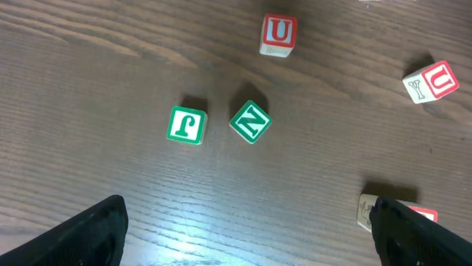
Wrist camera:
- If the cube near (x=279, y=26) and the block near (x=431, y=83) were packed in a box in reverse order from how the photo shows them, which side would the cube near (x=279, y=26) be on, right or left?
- Right
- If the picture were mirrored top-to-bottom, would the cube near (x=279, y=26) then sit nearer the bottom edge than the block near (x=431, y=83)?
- Yes
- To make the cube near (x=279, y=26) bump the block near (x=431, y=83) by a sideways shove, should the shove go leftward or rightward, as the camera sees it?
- Rightward
